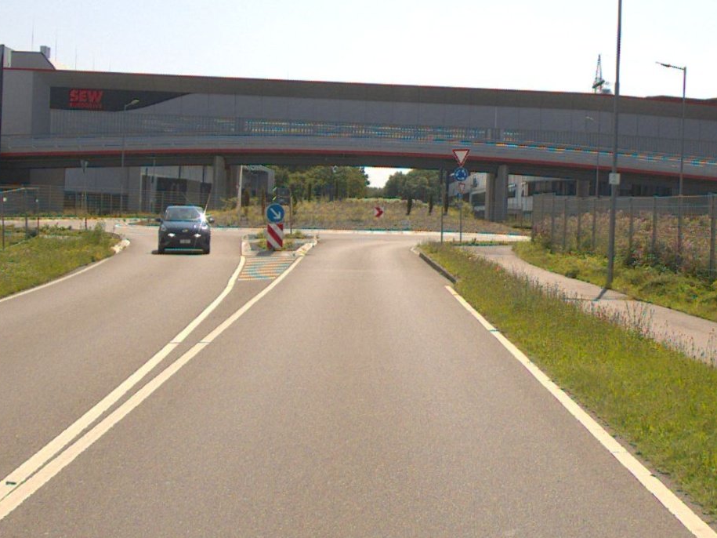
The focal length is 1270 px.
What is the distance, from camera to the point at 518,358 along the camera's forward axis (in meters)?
13.0

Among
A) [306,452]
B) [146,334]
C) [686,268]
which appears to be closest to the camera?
[306,452]

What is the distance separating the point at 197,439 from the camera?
8.33m

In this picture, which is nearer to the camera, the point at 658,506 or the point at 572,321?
the point at 658,506

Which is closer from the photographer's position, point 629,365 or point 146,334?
point 629,365

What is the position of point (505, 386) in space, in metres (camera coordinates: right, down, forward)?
(1.27, 0.96, 10.91)

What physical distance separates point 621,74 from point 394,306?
12.3 metres

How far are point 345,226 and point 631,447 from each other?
5897 cm

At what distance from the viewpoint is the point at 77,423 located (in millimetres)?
9037

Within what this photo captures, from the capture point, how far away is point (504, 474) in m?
7.31

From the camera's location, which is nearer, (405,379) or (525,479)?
(525,479)

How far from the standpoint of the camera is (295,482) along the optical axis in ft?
23.3

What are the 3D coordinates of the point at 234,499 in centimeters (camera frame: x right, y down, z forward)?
(-63, 113, 661)

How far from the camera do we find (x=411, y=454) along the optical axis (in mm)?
7938

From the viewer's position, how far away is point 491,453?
7939 mm

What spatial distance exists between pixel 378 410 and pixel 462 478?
2.34 m

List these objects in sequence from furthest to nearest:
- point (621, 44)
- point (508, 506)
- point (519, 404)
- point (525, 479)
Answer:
point (621, 44) > point (519, 404) > point (525, 479) > point (508, 506)

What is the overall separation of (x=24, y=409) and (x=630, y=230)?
80.8 feet

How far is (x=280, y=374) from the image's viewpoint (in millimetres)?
11718

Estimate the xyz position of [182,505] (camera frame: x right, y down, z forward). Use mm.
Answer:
(-899, 1154, 6606)

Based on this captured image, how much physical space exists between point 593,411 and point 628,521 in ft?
11.2

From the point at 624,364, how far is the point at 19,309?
410 inches

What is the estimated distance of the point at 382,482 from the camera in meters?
7.08
